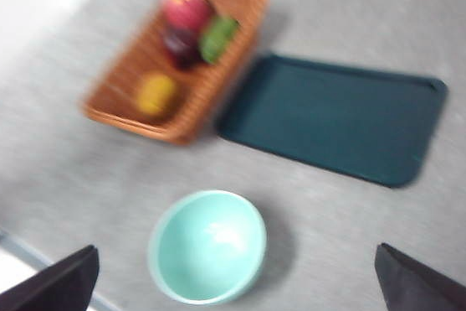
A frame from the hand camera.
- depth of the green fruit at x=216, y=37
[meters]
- About 0.551 m
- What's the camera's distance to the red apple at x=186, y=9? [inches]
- About 23.2 in
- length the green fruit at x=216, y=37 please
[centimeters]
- About 7.3 cm
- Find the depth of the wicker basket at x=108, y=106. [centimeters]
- About 57.7 cm
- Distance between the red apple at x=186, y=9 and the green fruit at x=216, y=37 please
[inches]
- About 3.3 in
